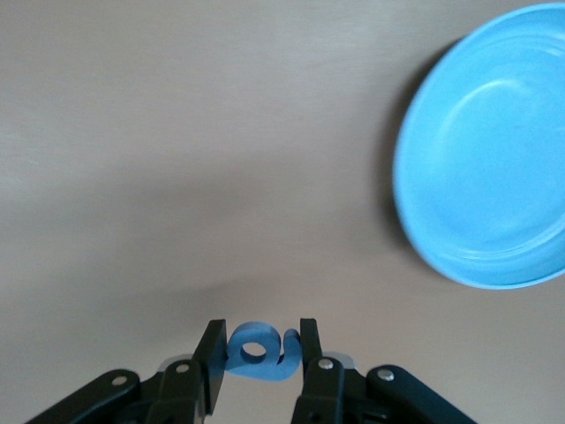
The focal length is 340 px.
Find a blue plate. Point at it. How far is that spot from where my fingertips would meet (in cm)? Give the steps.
Where the fingertips would meet: at (261, 337), depth ≈ 16.4 cm
Blue plate: at (479, 155), depth ≈ 25.8 cm
Ahead = object depth − fingertip depth = 25.8 − 16.4 = 9.4 cm
Right of the fingertips ≈ 15.9 cm
Down from the fingertips ≈ -10.4 cm
Total distance = √(ahead² + right² + down²) = √(9.4² + 15.9² + (-10.4)²) = 21.2 cm
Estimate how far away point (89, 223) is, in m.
0.241
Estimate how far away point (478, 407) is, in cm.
32.9
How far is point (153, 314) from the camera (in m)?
0.264
